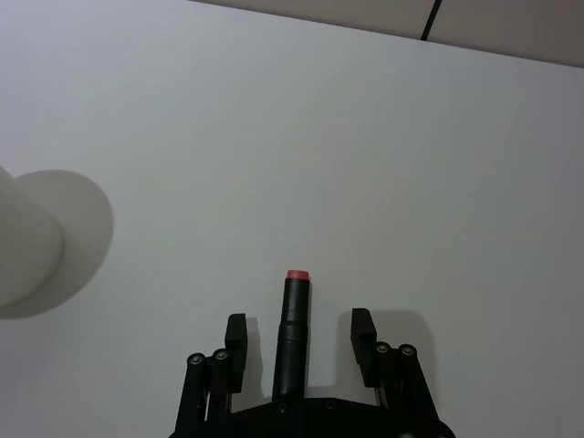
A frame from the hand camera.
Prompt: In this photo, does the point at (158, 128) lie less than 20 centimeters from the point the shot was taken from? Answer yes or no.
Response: no

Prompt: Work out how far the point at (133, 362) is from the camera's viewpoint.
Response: approximately 18.8 centimeters

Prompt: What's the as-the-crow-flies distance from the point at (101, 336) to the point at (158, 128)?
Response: approximately 14.1 centimeters

